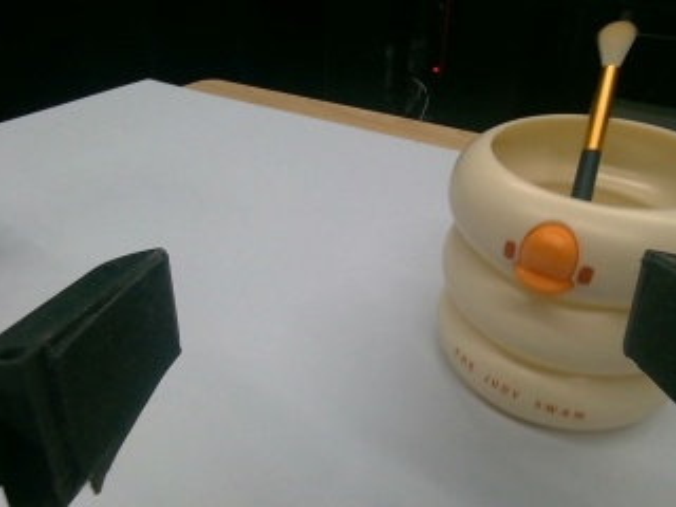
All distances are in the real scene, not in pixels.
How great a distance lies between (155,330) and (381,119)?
48.8 cm

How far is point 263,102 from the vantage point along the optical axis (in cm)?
58.5

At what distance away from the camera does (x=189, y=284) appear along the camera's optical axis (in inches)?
10.54

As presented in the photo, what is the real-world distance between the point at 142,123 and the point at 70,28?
2.932 feet

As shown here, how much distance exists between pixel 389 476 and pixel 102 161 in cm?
36.6

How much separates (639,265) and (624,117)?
158.3 cm

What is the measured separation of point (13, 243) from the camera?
308mm

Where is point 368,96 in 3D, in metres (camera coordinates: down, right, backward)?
(-0.542, 0.107, -1.576)

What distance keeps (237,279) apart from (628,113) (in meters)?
1.557

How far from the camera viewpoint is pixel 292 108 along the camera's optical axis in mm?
564

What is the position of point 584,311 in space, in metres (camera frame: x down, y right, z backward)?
(0.018, 0.078, -0.141)

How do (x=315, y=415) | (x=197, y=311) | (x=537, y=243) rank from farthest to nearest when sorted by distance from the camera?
(x=197, y=311) → (x=315, y=415) → (x=537, y=243)

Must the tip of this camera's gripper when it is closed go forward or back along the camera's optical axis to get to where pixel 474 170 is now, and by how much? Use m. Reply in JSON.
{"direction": "forward", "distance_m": 0.046}

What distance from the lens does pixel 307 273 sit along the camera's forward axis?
0.889 ft

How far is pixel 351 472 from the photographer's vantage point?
0.172 metres

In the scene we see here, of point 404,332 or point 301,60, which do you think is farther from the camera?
point 301,60

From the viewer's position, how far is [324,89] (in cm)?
148.6

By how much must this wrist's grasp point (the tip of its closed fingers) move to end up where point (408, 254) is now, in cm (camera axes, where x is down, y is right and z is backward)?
(-0.6, 2.9, -17.0)

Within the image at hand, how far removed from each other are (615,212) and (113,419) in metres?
0.131

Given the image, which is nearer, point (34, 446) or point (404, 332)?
point (34, 446)

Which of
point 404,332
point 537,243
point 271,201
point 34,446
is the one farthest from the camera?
point 271,201

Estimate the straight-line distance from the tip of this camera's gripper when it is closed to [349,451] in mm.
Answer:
98

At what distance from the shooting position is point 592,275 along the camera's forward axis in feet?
0.420

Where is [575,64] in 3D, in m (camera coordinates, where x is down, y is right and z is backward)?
(-0.631, 0.792, -1.480)

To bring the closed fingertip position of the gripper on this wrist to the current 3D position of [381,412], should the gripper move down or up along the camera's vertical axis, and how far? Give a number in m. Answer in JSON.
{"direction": "down", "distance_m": 0.060}

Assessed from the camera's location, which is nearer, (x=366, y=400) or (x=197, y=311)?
(x=366, y=400)

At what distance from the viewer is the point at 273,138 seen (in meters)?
0.442
